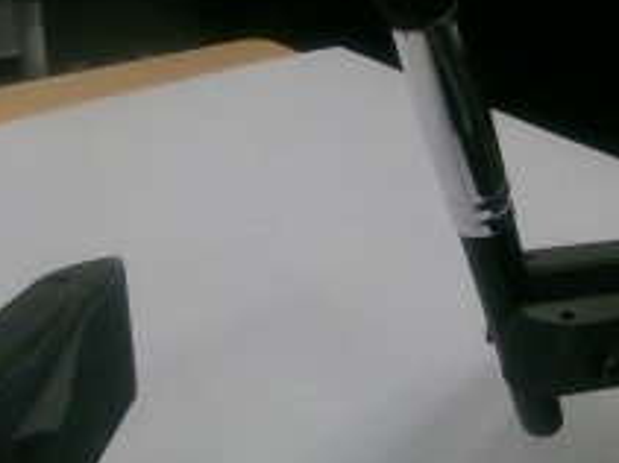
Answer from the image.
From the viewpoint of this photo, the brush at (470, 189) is 0.121 meters away.
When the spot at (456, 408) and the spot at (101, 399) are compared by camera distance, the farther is the spot at (456, 408).
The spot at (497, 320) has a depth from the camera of 0.142 meters.
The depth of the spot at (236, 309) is 0.288 meters.
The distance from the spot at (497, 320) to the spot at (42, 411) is 0.100 meters.
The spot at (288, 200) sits 0.376 meters from the camera.
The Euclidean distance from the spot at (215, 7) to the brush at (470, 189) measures 1.462 meters.
